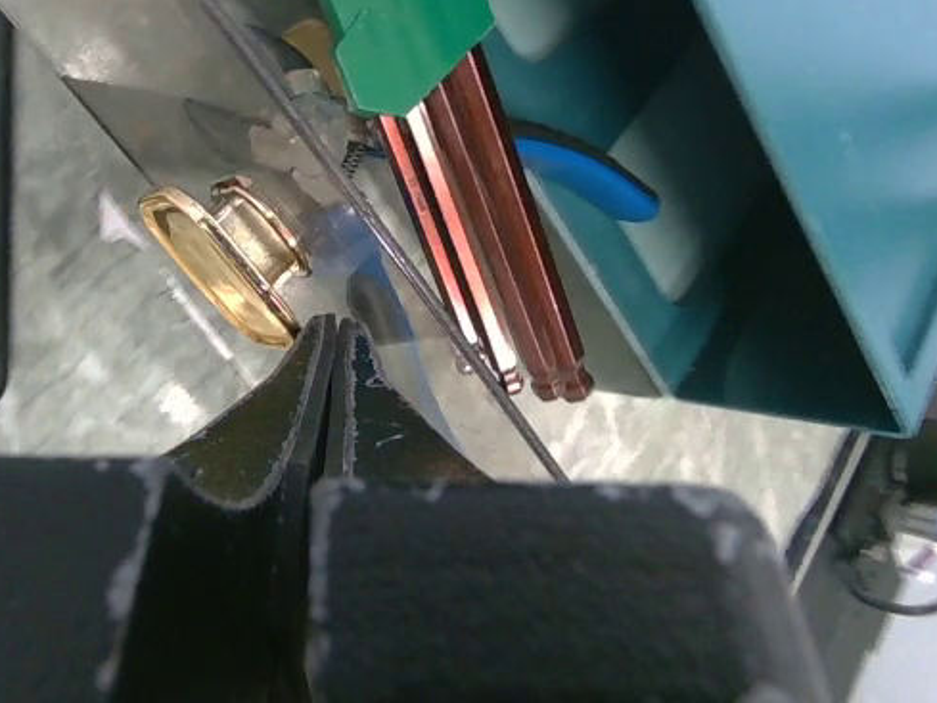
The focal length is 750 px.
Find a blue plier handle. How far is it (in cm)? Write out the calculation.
Position in the image: (589, 181)
Edges: (569, 191), (593, 147)
Span in the image = sqrt((593 - 569)^2 + (191 - 147)^2) = 50 px
Real span: about 1.5 cm
Distance from the camera = focal length * real span / span in the image = 750 * 1.5 / 50 = 22.5 cm
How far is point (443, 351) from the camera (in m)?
0.157
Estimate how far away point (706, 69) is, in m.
0.288
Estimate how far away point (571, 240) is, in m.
0.246
